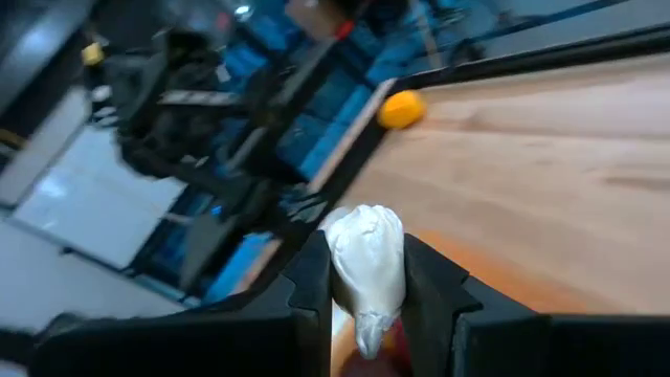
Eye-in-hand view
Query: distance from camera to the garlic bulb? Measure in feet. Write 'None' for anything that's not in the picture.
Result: About 0.3 ft.
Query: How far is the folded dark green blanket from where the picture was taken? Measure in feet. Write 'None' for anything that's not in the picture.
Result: None
